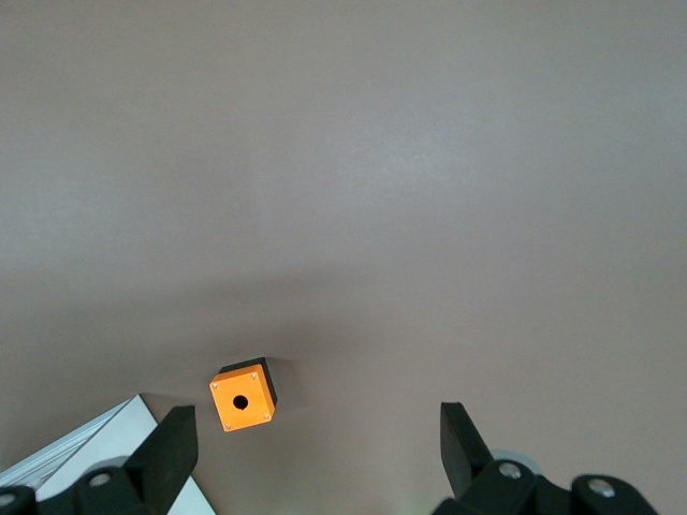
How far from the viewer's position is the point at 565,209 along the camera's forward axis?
624mm

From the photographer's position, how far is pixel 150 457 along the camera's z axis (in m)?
0.12

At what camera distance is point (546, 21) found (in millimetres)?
590

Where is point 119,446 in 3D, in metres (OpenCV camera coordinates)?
(-0.304, 0.252, 0.553)

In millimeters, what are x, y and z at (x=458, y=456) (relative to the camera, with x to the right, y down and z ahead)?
(34, 59, 123)

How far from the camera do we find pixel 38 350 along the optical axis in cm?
64.7

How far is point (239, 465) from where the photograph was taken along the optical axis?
0.67m

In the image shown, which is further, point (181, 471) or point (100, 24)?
point (100, 24)

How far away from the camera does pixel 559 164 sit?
0.61 meters

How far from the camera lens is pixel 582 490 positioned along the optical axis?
0.10m

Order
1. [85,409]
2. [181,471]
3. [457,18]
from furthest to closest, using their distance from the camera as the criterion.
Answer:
[85,409], [457,18], [181,471]

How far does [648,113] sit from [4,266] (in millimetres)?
995

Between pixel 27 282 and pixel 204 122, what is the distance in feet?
1.21

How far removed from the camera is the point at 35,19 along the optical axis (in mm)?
589

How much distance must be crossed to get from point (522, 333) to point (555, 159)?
0.27m

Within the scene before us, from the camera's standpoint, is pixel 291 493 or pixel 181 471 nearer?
pixel 181 471

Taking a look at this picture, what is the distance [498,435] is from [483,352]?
0.469 feet
